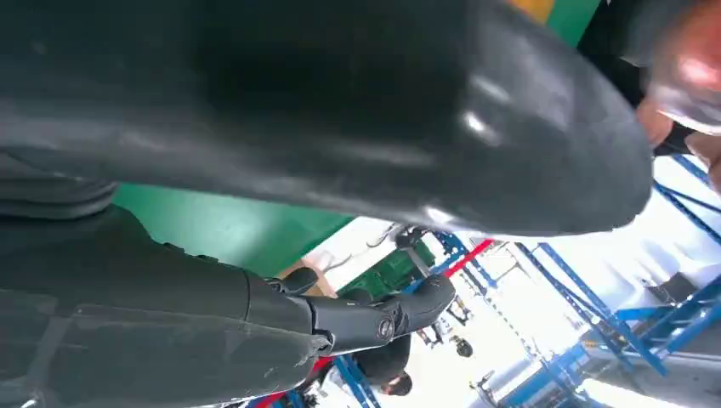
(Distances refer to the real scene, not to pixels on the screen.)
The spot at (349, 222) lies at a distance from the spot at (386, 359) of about 8.4 feet.
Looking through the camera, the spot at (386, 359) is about 10.0 feet away.
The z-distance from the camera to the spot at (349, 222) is 2.8 feet.
